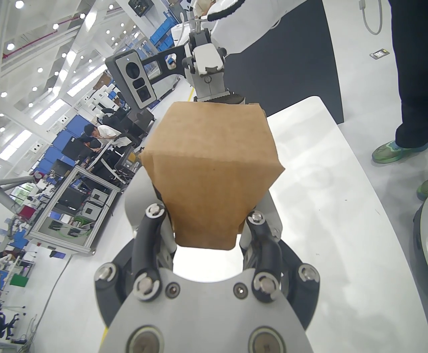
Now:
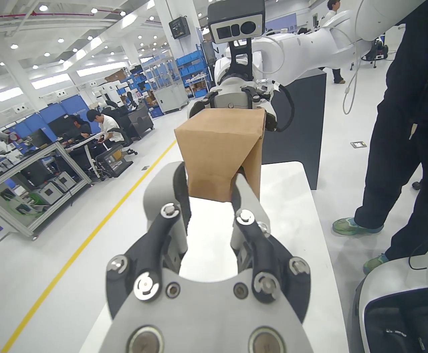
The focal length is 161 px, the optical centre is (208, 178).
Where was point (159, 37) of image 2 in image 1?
[126, 23]
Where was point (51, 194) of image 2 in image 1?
[92, 211]
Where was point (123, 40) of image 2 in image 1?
[94, 43]
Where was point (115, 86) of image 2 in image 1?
[104, 91]
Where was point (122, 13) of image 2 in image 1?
[82, 16]
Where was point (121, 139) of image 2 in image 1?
[129, 141]
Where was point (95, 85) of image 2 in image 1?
[88, 98]
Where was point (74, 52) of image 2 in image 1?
[57, 76]
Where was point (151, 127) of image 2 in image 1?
[152, 119]
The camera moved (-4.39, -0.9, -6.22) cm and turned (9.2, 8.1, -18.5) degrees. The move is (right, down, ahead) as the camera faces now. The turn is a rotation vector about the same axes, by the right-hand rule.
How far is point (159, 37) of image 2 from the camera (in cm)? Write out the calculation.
Match in image 1: (126, 23)
Lens distortion: too large to triangulate
Estimated depth ≈ 628.0 cm
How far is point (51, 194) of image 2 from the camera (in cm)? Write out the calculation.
Match in image 1: (92, 211)
Lens distortion: too large to triangulate
Estimated depth ≈ 230.8 cm
